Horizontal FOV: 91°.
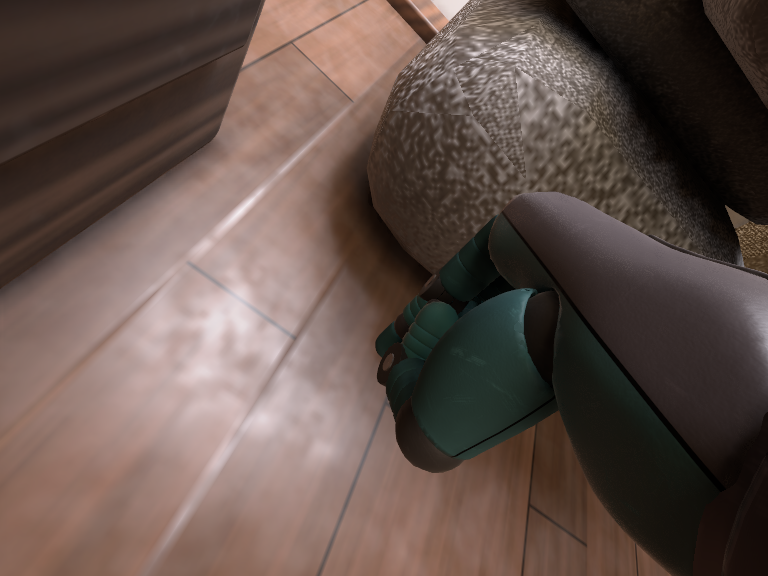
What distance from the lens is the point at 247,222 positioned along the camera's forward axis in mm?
457

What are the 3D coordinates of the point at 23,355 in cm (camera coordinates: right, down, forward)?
(-28.4, 5.3, 29.5)

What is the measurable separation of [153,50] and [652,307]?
284mm

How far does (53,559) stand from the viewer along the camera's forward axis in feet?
0.86

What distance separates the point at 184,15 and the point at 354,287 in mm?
341

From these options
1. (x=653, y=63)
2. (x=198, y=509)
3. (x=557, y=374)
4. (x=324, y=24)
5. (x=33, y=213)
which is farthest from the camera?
(x=324, y=24)

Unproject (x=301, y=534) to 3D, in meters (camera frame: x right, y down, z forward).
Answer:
(-0.079, 0.237, 0.359)

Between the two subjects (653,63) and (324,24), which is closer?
(653,63)

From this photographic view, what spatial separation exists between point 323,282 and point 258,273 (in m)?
0.08

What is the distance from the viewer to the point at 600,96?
387 mm

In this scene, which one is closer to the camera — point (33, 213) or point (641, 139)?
point (33, 213)

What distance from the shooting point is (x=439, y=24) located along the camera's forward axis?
950 mm

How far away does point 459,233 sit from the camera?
1.382 feet

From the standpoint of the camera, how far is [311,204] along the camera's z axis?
1.729 feet

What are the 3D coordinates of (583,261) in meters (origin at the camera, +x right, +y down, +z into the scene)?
(0.041, -0.005, 0.077)

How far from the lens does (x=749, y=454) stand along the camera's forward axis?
0.141 feet

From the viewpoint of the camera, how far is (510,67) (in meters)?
0.37

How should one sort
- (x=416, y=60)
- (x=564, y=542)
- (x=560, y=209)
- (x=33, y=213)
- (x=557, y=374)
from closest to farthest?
(x=557, y=374) → (x=560, y=209) → (x=33, y=213) → (x=416, y=60) → (x=564, y=542)

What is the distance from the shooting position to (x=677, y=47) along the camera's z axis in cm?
36.6

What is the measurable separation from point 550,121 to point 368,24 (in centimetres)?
64.4

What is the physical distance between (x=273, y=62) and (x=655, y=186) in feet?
1.85

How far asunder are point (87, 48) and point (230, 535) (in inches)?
14.29
